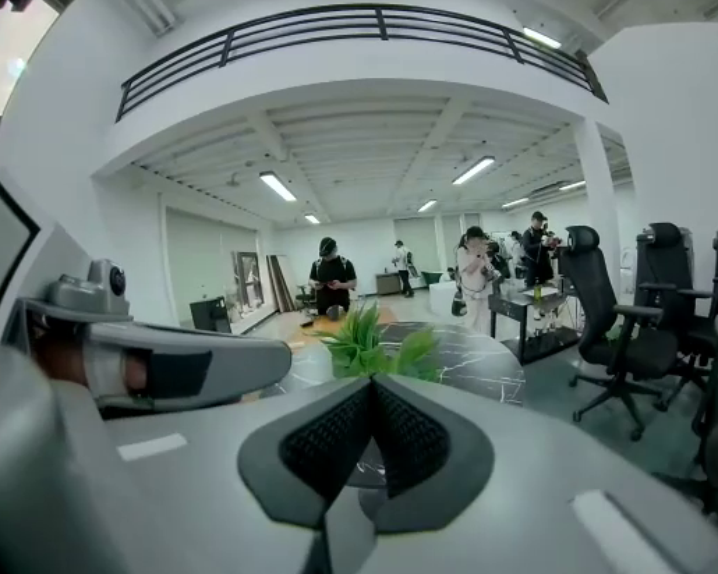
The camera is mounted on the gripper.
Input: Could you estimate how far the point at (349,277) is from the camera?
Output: 2.402 m
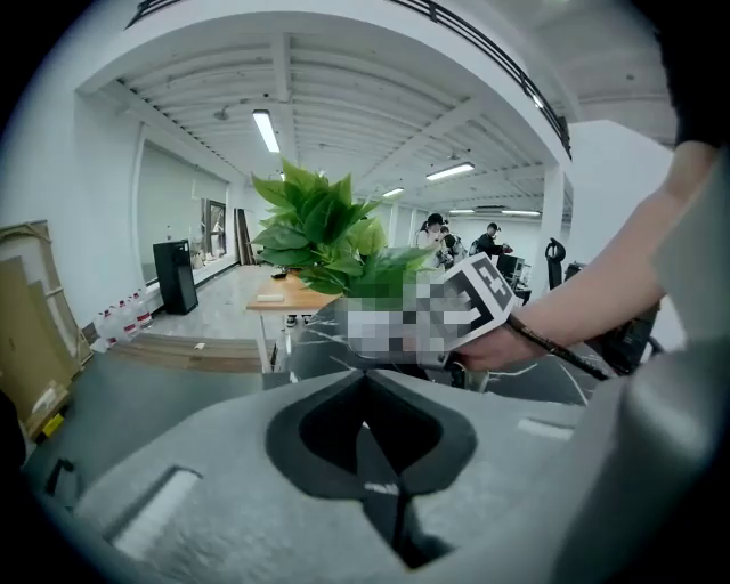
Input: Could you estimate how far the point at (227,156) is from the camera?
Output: 2.690 m
